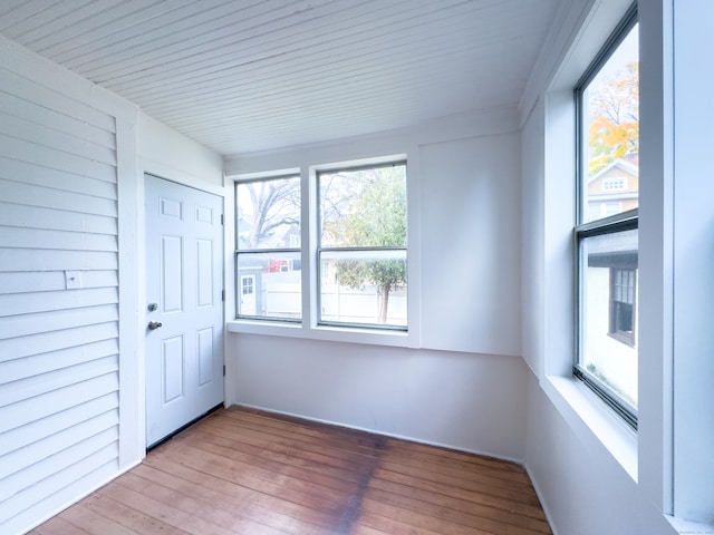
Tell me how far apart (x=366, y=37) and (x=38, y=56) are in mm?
1790

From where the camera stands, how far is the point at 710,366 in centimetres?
66

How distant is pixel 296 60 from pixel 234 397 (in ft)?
9.74

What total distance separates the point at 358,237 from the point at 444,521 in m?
1.98

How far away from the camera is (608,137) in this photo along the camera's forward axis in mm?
1134

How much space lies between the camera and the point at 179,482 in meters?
1.79

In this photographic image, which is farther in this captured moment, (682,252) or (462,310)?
(462,310)

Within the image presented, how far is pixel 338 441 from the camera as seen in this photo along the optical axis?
221 centimetres

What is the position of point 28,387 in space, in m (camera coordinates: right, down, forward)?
(-1.74, 0.64, 1.46)

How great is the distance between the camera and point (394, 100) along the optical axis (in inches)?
74.4

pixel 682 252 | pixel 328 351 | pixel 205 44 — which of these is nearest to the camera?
pixel 682 252

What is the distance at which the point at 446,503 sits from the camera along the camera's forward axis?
63.8 inches

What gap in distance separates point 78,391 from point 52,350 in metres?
0.30

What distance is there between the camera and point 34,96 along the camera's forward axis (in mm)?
1506

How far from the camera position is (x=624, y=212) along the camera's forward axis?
1022 millimetres

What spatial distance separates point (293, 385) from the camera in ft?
8.58

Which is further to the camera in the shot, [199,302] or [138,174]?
[199,302]

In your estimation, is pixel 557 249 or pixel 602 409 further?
pixel 557 249

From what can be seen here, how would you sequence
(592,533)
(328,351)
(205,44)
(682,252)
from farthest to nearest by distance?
(328,351)
(205,44)
(592,533)
(682,252)

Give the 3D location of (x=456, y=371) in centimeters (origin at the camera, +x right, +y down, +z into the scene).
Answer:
(76, 80, 211)

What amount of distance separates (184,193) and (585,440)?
9.93 feet

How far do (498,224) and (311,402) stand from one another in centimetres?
219

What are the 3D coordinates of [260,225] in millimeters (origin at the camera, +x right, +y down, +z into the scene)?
(-1000, -434, 2865)
